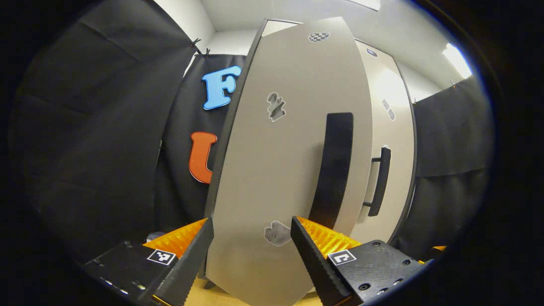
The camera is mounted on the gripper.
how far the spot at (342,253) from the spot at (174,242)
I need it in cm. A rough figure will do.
about 12 centimetres
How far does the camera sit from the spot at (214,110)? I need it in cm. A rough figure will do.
about 99 centimetres
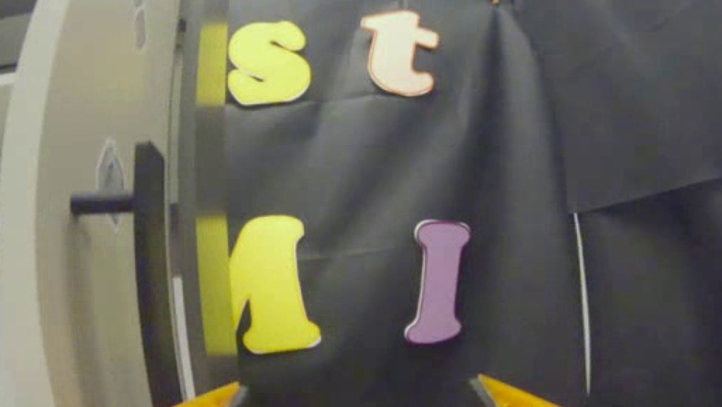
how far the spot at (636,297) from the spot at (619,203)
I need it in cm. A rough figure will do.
about 22 centimetres
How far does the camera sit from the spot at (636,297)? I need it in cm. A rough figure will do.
about 79 centimetres
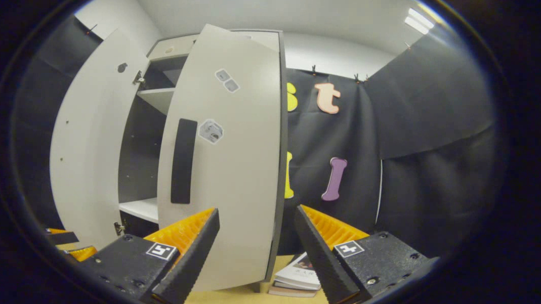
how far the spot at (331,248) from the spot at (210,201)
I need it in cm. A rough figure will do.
about 27 centimetres
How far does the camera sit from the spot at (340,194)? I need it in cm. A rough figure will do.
about 89 centimetres
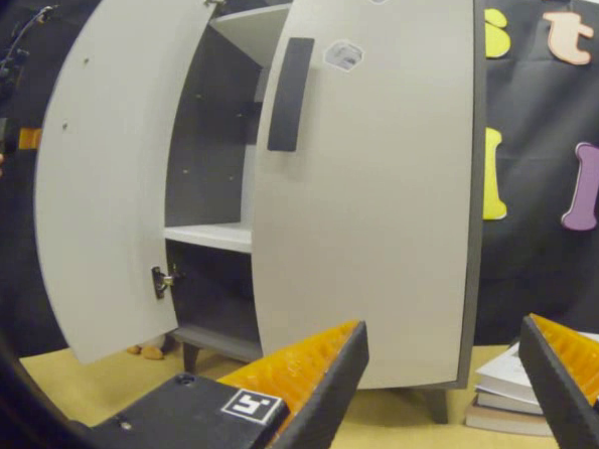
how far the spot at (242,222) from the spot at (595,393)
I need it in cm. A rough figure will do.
about 79 centimetres
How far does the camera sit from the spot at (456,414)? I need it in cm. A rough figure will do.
about 42 centimetres
